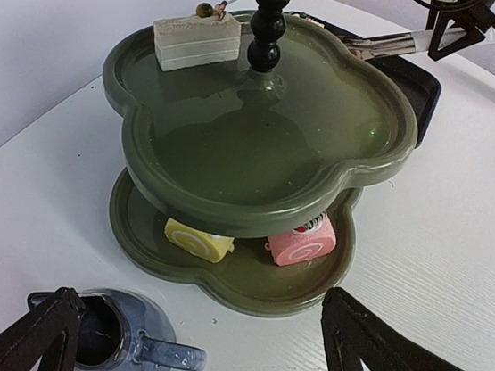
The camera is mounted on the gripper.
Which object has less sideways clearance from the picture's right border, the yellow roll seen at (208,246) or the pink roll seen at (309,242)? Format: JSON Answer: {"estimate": "the pink roll"}
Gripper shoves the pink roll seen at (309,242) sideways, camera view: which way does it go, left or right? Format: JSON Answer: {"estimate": "right"}
